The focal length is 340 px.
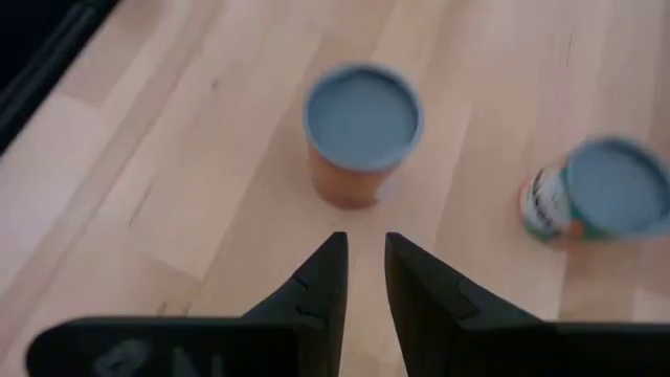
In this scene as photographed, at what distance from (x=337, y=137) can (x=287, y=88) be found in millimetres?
119

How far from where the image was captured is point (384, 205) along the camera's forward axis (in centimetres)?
25.3

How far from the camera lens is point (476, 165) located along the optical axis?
0.867ft

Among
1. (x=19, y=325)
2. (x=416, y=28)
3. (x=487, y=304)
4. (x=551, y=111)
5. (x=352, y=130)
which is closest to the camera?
(x=487, y=304)

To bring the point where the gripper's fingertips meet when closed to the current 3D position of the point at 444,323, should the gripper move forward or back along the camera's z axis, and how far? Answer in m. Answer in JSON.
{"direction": "back", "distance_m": 0.050}

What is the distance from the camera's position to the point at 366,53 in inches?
11.48

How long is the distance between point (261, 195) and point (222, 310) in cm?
8.4

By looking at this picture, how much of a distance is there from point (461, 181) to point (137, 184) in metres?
0.24

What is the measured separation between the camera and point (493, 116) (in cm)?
27.7

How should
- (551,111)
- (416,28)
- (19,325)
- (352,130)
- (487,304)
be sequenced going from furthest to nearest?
(416,28) → (551,111) → (19,325) → (352,130) → (487,304)

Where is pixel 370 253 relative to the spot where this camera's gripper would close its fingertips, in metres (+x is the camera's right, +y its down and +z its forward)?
(0.014, 0.027, 0.133)

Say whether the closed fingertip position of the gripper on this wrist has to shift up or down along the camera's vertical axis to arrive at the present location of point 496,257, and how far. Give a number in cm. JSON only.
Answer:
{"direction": "down", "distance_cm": 3.0}

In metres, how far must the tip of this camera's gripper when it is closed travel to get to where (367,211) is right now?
0.14

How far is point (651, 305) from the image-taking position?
23.7 cm

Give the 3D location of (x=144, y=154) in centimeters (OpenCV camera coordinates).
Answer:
(-14.6, -2.7, 26.0)

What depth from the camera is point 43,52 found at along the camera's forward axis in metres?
0.28

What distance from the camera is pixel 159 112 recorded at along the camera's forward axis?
0.886ft

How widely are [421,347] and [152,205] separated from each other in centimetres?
23.5

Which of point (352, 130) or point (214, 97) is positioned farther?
point (214, 97)

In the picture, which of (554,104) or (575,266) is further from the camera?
(554,104)

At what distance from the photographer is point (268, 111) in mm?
273

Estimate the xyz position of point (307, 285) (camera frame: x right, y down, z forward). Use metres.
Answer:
(-0.005, 0.019, 0.066)

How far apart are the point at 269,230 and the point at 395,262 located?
0.17 meters

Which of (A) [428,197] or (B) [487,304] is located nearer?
(B) [487,304]

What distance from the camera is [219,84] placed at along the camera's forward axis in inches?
10.99

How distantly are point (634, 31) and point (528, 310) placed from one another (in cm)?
27.5

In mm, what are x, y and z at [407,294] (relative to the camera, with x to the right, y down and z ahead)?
(17, 24, 77)
